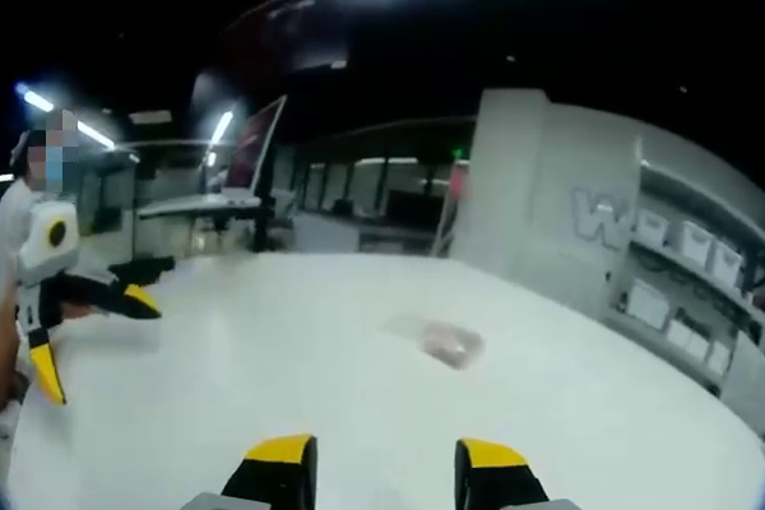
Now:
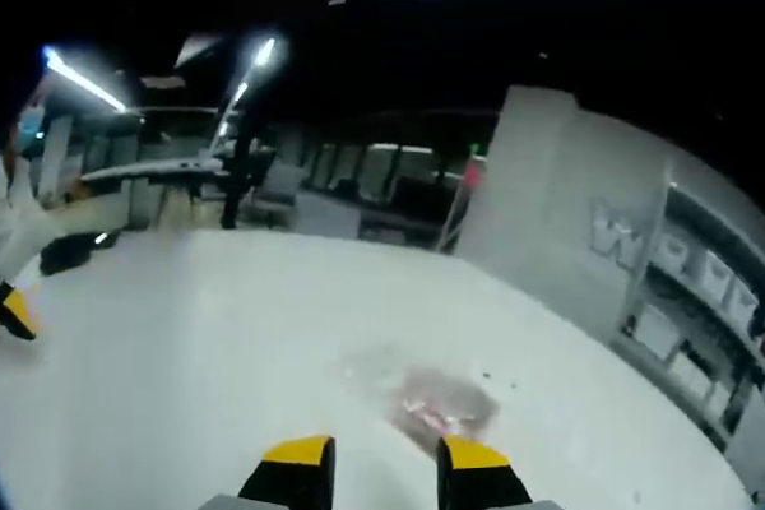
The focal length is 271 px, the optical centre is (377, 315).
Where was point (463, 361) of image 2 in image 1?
[460, 325]
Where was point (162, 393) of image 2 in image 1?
[282, 347]
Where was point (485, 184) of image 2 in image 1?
[471, 187]
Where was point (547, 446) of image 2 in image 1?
[524, 368]
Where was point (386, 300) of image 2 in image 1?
[401, 293]
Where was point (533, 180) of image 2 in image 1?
[515, 178]
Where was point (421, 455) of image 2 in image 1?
[440, 366]
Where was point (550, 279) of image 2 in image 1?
[542, 270]
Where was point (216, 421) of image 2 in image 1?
[322, 355]
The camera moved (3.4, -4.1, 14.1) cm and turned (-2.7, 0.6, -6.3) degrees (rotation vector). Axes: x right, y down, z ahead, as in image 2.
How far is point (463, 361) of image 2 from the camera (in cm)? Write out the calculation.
Match in image 1: (460, 325)
Lens distortion: small
Corrected for the turn = (460, 325) rotated by (2.7, -0.6, 6.3) degrees = (456, 321)
Parallax in y = 321 − 361 = -40 px
Pixels from centre = 321 − 315 = 6 px
Depth = (focal length × move down − pixels from centre × move ahead) / parallax = (271 × (-4.1) − 6 × 14.1) / (-40) = (-1111.1 − 84.6) / (-40) = -1195.7 / (-40) = 29.9 cm
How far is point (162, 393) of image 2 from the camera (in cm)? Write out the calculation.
Match in image 1: (282, 347)
Lens distortion: too large to triangulate
Depth ≈ 12.8 cm
